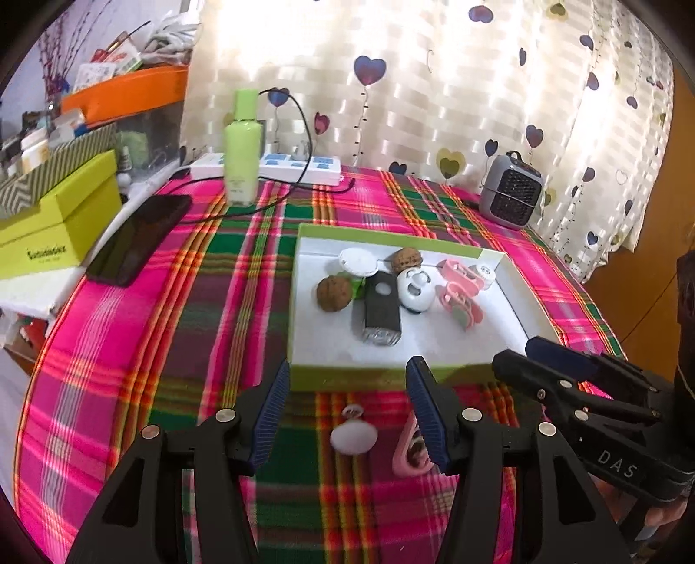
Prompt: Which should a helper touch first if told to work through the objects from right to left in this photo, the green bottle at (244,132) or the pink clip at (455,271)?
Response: The pink clip.

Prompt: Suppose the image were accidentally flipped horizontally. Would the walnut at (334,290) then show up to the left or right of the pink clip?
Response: Right.

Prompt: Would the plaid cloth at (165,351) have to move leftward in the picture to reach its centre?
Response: No.

